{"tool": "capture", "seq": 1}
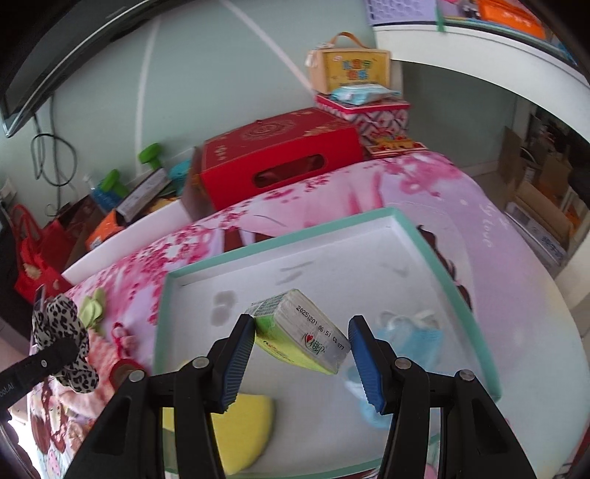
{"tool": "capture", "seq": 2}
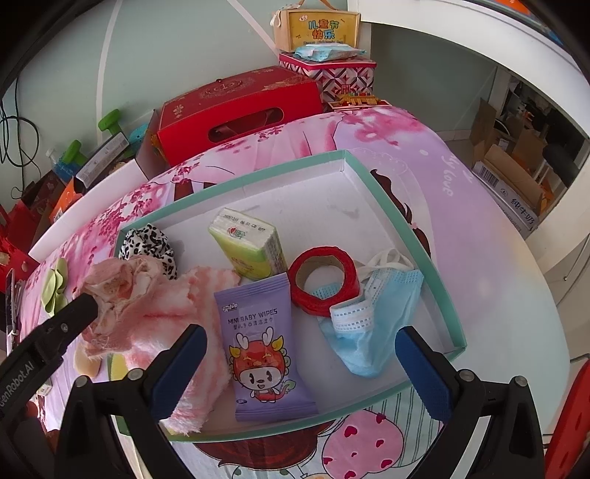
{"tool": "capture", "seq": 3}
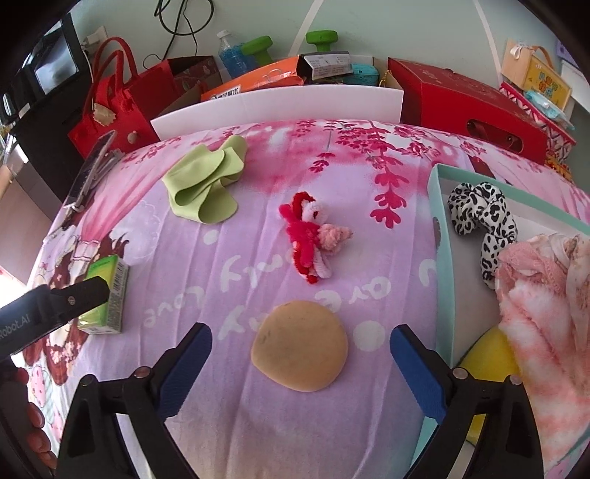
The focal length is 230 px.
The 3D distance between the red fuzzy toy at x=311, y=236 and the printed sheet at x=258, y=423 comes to 11.2cm.
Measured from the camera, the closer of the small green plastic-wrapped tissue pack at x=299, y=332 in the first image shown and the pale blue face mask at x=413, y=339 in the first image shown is the small green plastic-wrapped tissue pack.
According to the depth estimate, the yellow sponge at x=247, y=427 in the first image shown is 12.9cm from the camera.
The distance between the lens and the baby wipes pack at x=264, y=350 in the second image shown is 14.4cm.
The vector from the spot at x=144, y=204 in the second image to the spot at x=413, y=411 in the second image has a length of 39.0cm.
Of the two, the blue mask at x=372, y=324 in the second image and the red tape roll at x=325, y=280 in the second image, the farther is the red tape roll.
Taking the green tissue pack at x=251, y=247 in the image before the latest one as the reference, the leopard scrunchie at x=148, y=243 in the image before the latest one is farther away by 5.5cm.
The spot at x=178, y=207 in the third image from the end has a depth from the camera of 34.7cm.
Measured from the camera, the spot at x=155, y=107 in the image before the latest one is 42.0cm away.
